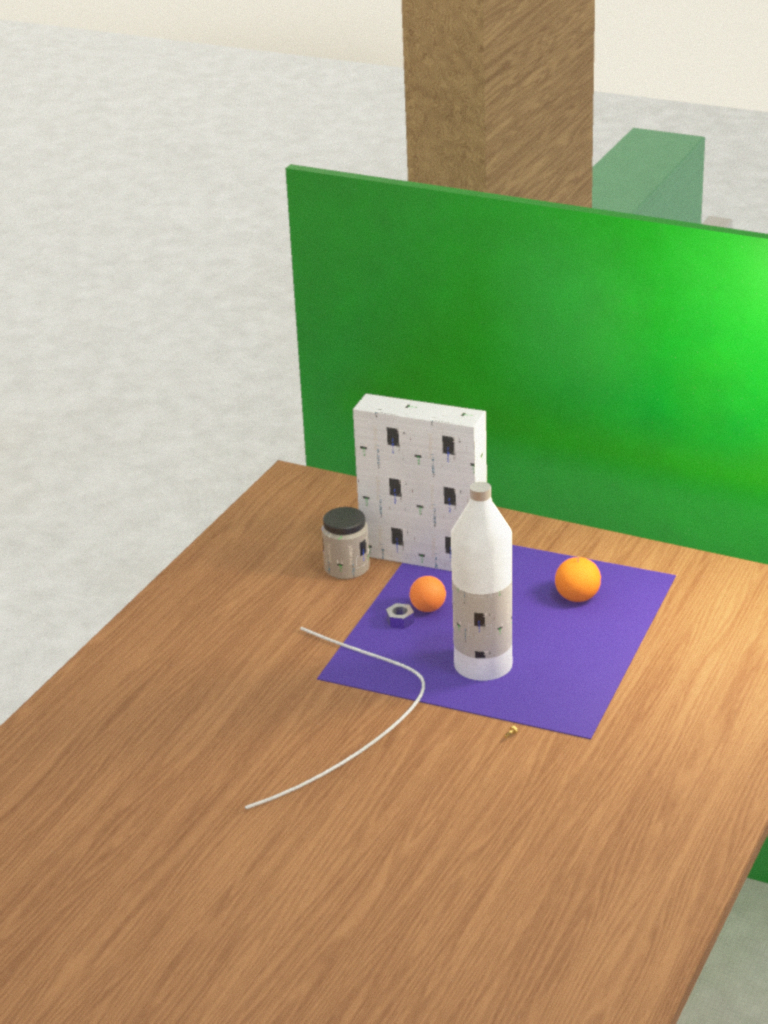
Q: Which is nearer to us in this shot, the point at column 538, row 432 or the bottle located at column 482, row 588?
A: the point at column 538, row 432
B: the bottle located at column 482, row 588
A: B
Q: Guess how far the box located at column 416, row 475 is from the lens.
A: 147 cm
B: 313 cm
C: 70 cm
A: B
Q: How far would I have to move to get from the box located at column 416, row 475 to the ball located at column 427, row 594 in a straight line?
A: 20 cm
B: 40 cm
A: A
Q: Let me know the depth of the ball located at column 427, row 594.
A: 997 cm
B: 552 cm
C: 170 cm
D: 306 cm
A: D
